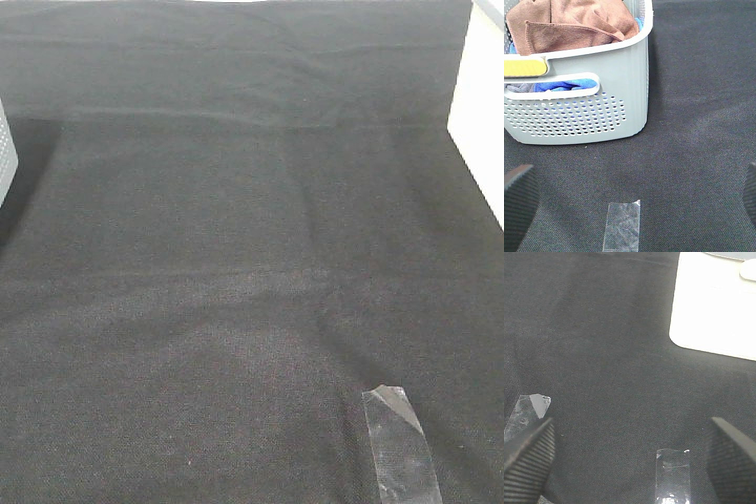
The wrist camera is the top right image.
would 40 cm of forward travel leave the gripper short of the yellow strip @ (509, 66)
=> No
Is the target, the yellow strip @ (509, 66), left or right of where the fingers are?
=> left
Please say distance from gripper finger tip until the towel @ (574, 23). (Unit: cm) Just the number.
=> 42.5
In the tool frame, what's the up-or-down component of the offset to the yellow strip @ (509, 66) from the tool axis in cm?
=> up: 2.0
